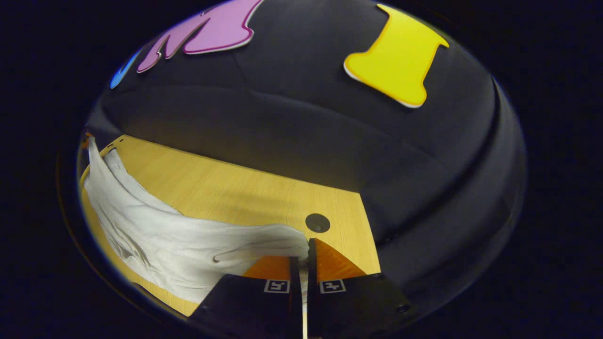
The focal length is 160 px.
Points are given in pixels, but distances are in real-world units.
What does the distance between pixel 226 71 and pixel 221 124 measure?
126mm

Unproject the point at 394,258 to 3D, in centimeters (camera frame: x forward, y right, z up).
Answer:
(37.3, 32.0, -33.9)

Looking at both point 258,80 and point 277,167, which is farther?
point 277,167

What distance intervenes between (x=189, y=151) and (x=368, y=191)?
0.54m

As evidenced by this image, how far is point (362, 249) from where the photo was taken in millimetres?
266

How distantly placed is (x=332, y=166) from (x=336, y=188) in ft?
0.35

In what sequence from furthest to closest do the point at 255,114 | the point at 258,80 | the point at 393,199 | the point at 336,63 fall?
the point at 393,199 → the point at 255,114 → the point at 258,80 → the point at 336,63

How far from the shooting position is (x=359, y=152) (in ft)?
0.95

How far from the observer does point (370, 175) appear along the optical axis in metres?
0.34

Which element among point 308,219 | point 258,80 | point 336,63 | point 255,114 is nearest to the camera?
point 336,63

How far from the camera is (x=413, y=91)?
0.16 metres

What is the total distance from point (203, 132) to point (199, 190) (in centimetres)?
14.7

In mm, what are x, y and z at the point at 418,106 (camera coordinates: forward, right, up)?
(174, 196, 129)

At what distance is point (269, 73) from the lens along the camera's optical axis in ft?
0.53

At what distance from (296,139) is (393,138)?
0.19 meters

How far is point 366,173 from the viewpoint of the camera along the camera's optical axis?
340 millimetres

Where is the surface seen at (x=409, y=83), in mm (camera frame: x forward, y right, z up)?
(147, 167, 159)

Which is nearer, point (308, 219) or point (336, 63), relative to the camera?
point (336, 63)

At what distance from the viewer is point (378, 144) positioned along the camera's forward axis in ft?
0.88

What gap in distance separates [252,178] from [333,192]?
0.23 meters

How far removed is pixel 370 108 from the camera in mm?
203

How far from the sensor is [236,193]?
308mm

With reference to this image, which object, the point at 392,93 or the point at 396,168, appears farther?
the point at 396,168
